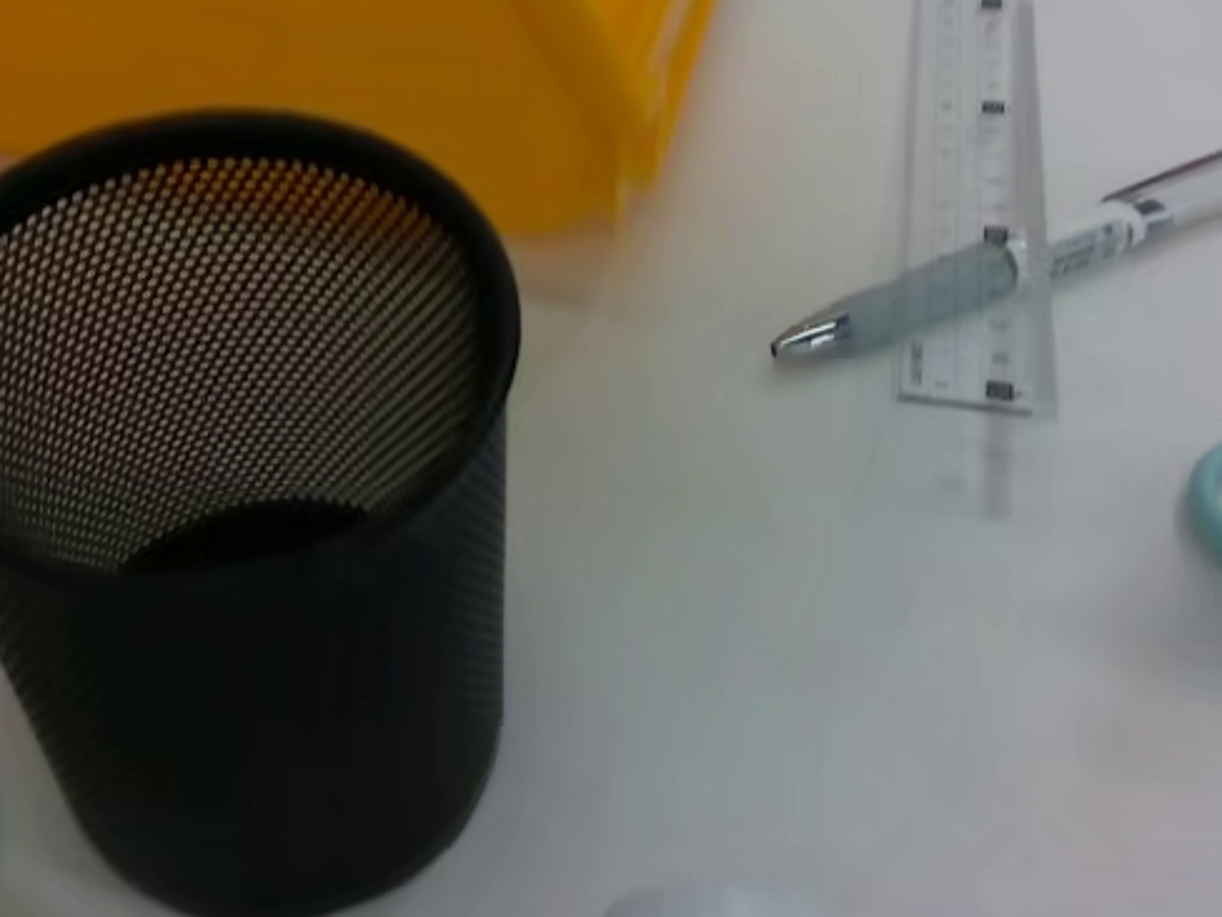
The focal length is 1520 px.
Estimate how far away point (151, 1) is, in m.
0.312
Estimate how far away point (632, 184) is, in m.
0.308
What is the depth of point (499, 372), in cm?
18.7
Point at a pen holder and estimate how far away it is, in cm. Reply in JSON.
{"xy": [221, 517], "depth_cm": 28.5}
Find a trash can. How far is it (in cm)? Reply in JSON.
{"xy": [261, 692], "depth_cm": 19.1}
